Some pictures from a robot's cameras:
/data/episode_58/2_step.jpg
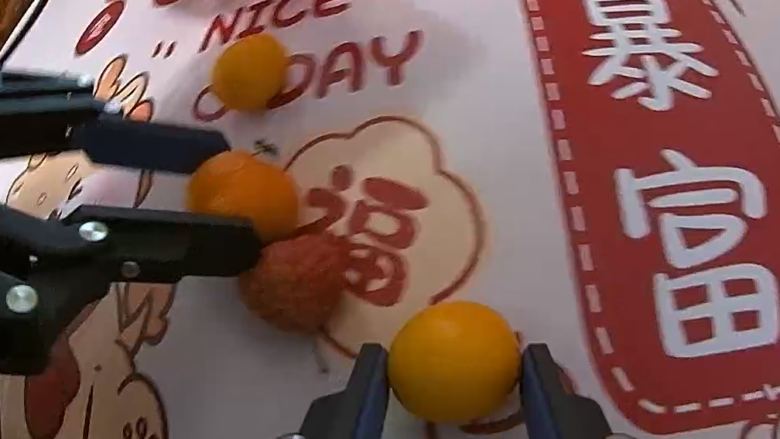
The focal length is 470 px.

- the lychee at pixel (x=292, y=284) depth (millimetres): 131
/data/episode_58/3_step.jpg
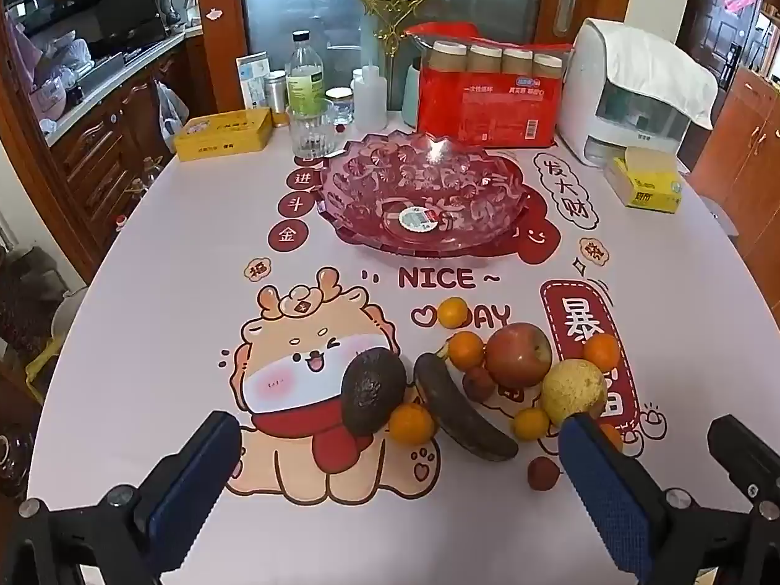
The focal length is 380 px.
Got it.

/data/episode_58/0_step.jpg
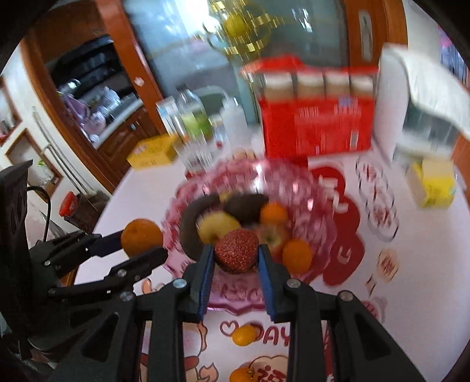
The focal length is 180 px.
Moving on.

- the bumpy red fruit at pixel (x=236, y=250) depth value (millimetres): 108
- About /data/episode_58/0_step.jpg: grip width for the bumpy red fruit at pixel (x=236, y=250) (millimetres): 28
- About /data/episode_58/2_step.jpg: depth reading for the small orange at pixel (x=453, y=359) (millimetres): 106
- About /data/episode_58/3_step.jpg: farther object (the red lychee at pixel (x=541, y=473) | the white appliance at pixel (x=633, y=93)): white appliance
